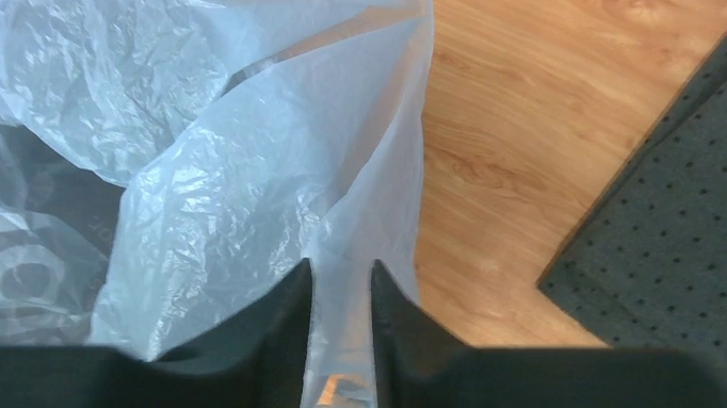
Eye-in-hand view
Question: Does the part of the dark grey dotted cloth at <681, 273> fall inside the right half of the frame?
Answer: yes

Question: Which half of the picture would contain the part of the dark grey dotted cloth at <681, 273>, left or right, after a flip that keeps the top and bottom edges where they are?
Answer: left

